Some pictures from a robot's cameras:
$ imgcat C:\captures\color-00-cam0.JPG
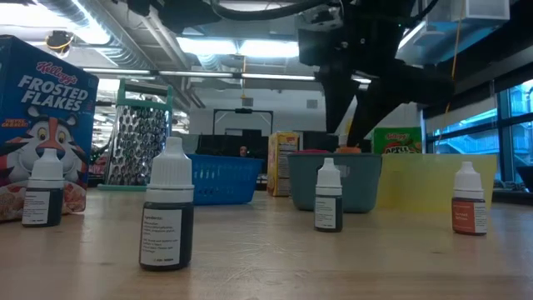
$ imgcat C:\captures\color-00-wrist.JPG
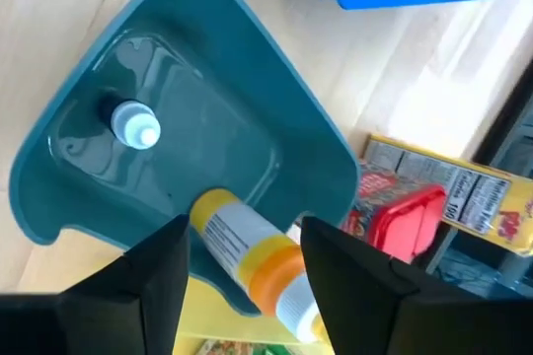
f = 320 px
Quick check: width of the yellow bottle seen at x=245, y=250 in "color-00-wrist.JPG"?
Best guess: 0.033m.
